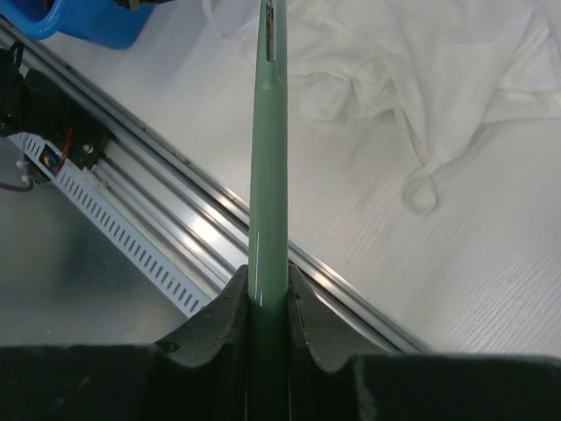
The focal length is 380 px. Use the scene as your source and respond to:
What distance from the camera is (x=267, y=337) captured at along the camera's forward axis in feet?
0.336

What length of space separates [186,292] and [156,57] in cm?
30.4

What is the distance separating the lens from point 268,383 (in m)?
0.099

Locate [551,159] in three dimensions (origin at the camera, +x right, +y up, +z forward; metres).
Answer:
(0.232, 0.044, 0.325)

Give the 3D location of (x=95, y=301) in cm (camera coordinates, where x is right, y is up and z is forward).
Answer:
(-25.7, -12.7, 52.4)

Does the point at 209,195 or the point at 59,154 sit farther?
the point at 59,154

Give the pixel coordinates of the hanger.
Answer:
(270, 176)

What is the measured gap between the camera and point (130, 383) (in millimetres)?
31

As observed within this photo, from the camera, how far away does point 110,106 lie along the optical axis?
1.725 feet

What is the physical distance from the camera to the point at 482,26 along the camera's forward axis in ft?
1.080

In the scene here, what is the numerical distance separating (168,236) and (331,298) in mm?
218

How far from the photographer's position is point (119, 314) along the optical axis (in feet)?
1.665

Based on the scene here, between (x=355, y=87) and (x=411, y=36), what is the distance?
0.066 m

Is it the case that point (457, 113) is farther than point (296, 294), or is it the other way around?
point (457, 113)

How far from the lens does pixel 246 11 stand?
17.54 inches

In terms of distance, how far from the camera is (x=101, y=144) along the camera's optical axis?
51.6 centimetres

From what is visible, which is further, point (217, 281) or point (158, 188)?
point (158, 188)

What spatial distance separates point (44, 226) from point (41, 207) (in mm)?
30
